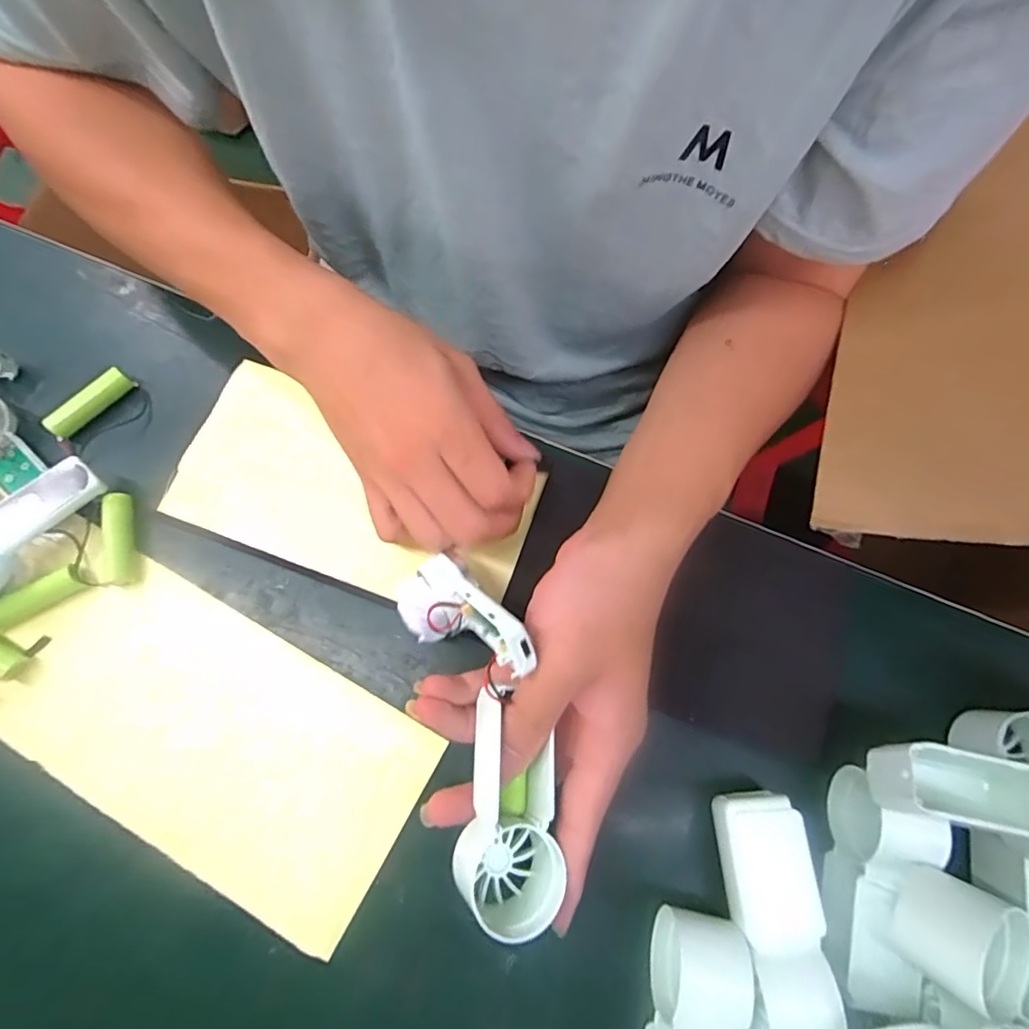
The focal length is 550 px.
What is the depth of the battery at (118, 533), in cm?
29.7
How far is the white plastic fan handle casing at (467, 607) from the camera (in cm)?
25.2
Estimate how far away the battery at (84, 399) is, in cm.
32.2
